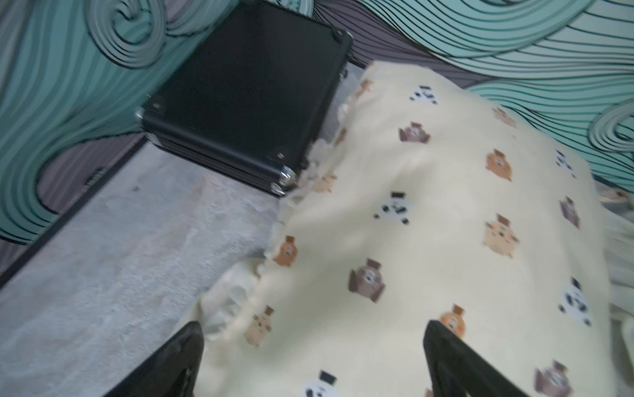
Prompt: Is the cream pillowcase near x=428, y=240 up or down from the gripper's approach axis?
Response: The gripper should go down.

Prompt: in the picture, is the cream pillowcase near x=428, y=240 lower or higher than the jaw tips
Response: The cream pillowcase near x=428, y=240 is higher in the picture.

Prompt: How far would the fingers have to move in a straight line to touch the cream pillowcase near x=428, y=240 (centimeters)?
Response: 12.9 centimeters away.

